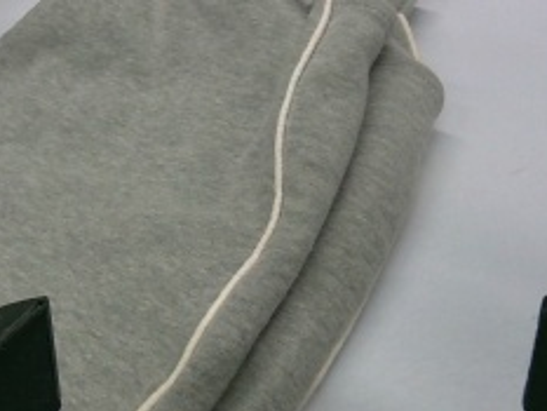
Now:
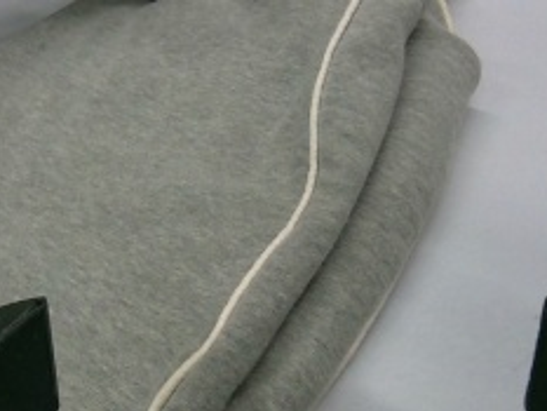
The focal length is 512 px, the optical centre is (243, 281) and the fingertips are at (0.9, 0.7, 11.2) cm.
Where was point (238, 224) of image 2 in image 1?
[205, 253]
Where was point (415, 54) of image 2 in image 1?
[379, 80]
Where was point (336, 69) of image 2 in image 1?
[300, 98]
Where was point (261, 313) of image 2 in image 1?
[226, 345]
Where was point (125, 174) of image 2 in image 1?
[96, 204]
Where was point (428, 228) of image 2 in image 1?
[396, 251]
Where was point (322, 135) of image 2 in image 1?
[287, 163]
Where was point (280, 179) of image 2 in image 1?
[247, 207]
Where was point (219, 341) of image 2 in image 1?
[184, 374]
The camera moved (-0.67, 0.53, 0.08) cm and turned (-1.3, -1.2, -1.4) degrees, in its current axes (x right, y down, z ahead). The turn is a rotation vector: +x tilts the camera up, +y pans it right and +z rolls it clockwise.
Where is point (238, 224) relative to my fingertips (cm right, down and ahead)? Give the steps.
Same point in image 1: (205, 253)
Lens distortion: small
Corrected for the turn = (205, 253) rotated by (1.3, 1.2, 1.4) degrees = (217, 241)
Parallax in x = 217 - 238 = -21 px
Pixels from centre = 217 - 243 = -26 px
Depth = (focal length * move right - pixels from centre * move ahead) / parallax = (512 * (-0.67) - (-26) * 0.08) / (-21) = (-343.04 - (-2.08)) / (-21) = -340.96 / (-21) = 16.2 cm
Right of the camera = (x - centre x) * depth / focal length = (238 - 243) * 16.2 / 512 = -0.2 cm
Down from the camera = (y - centre y) * depth / focal length = (224 - 281) * 16.2 / 512 = -1.8 cm
Offset = (right, down, depth) - fingertips = (-0.2, -1.8, 16.2) - (0.9, 0.7, 11.2) = (-1.1, -2.5, 5.0) cm
Would the fingertips close on that exact spot? no
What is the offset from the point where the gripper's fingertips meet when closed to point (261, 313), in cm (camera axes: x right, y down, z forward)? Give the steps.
Same point in image 1: (226, 345)
Lens distortion: small
Corrected for the turn = (226, 345) rotated by (1.3, 1.2, 1.4) degrees = (235, 333)
Parallax in x = 235 - 261 = -26 px
Pixels from centre = 235 - 243 = -8 px
Depth = (focal length * move right - pixels from centre * move ahead) / parallax = (512 * (-0.67) - (-8) * 0.08) / (-26) = (-343.04 - (-0.64)) / (-26) = -342.4 / (-26) = 13.2 cm
Right of the camera = (x - centre x) * depth / focal length = (261 - 243) * 13.2 / 512 = 0.5 cm
Down from the camera = (y - centre y) * depth / focal length = (313 - 281) * 13.2 / 512 = 0.8 cm
Offset = (right, down, depth) - fingertips = (0.5, 0.8, 13.2) - (0.9, 0.7, 11.2) = (-0.4, 0.1, 2.0) cm
Would the fingertips close on that exact spot? no
